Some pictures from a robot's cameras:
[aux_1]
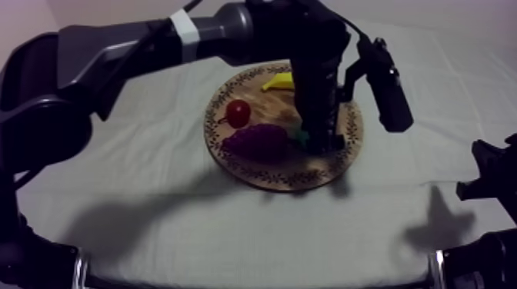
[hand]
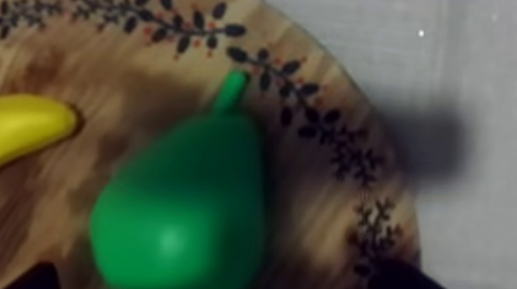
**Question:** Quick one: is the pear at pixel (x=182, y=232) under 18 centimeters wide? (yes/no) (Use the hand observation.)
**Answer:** yes

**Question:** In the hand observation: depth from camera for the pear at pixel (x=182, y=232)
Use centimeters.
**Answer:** about 16.4 centimeters

